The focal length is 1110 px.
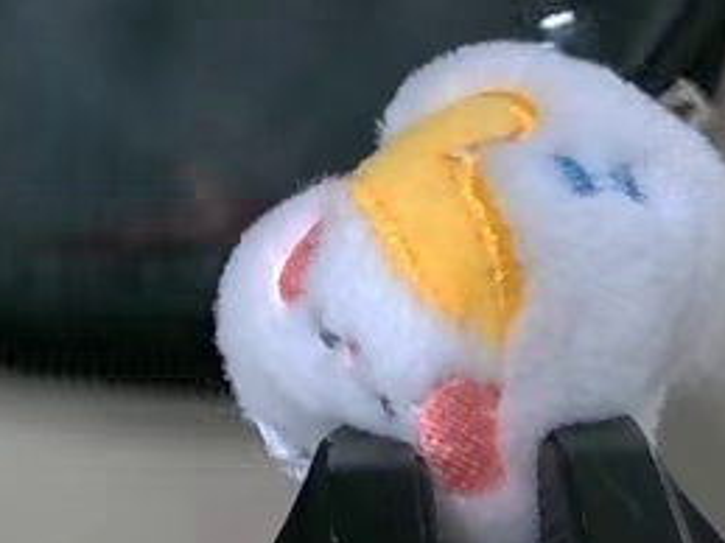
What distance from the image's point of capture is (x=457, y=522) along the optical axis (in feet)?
0.28

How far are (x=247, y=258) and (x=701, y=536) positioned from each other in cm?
4.6

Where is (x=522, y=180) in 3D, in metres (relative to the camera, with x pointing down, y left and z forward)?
(-0.007, -0.013, 0.088)

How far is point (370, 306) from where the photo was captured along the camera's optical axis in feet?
0.28

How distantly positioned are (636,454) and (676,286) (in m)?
0.02

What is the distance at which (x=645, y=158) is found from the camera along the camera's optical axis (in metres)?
0.10

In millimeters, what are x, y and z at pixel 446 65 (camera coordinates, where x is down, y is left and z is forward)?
(-20, -8, 110)

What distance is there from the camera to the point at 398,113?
108 mm

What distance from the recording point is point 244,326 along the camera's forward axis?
9.8 cm

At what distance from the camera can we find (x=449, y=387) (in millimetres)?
82

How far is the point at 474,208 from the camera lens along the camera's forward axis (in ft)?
0.28

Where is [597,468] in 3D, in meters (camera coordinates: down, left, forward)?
(0.014, -0.017, 0.080)

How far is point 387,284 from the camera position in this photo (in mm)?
85

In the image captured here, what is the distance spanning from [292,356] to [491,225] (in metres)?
0.02

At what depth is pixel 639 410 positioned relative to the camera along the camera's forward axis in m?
0.09
